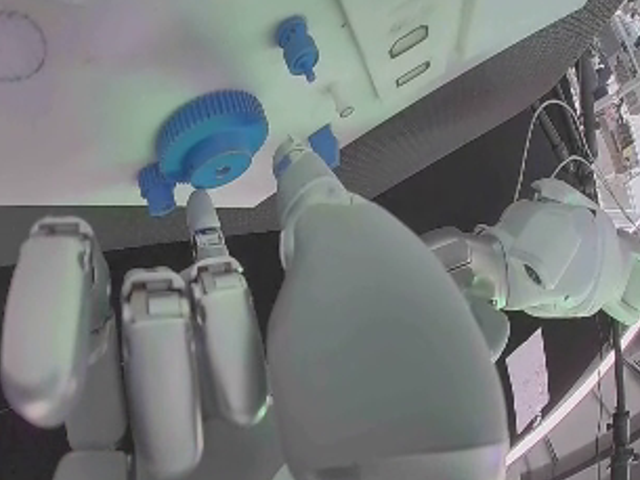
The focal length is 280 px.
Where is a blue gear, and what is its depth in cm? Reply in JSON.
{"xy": [212, 139], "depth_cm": 12.6}
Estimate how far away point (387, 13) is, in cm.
10.3
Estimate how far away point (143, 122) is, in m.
0.114
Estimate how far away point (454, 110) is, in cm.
28.5
